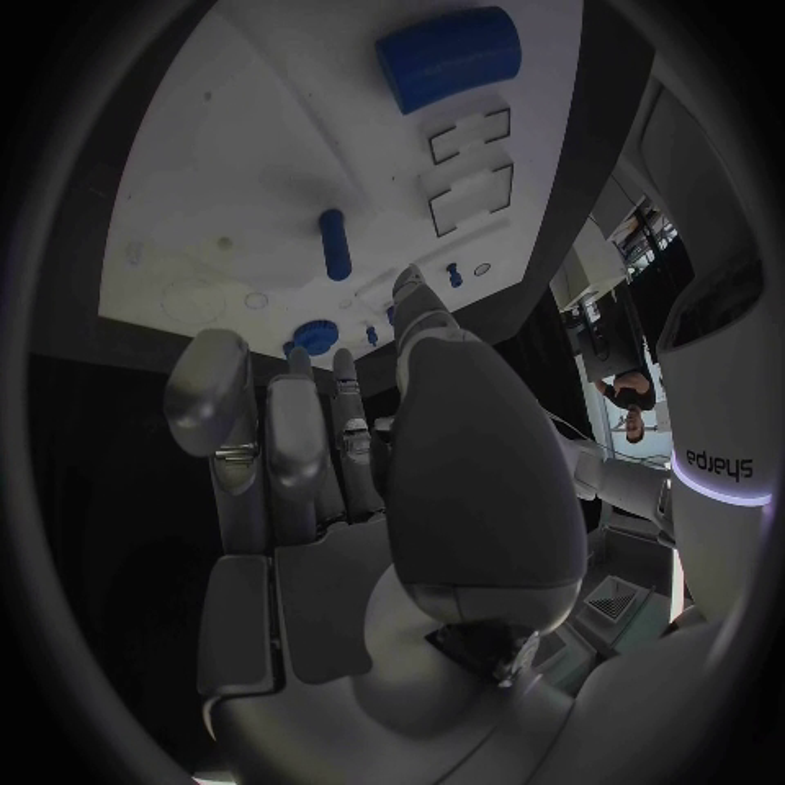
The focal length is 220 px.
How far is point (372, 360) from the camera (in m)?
0.443
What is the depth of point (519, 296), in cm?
37.8
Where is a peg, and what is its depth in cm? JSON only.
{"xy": [336, 244], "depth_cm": 12.1}
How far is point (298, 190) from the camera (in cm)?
10.2
